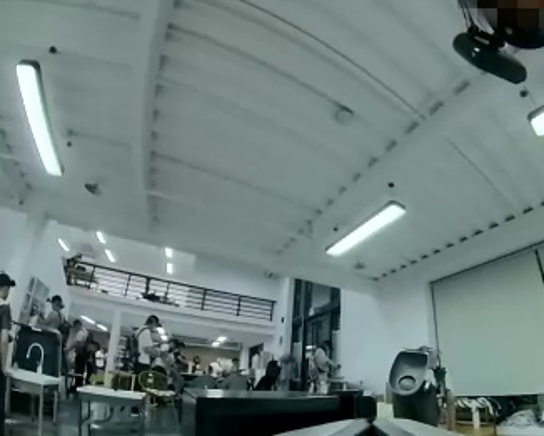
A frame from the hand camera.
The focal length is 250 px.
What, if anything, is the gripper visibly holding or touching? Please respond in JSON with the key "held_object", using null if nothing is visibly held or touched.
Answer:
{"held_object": null}
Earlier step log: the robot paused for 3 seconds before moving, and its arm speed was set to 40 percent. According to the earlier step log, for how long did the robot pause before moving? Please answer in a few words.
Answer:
3 seconds
Which is nearer to the camera, would you say: the point at (x=382, y=231) or the point at (x=222, y=416)? Tell me briefly.
Answer:
The point at (x=222, y=416) is closer.
depth of the spot at (x=279, y=421)
Answer in feet. Tell me briefly.
Answer:
Depth: 1.5 feet.
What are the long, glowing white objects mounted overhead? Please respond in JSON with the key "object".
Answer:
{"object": "ceiling lights"}
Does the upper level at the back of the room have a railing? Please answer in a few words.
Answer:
Yes, a dark railing.
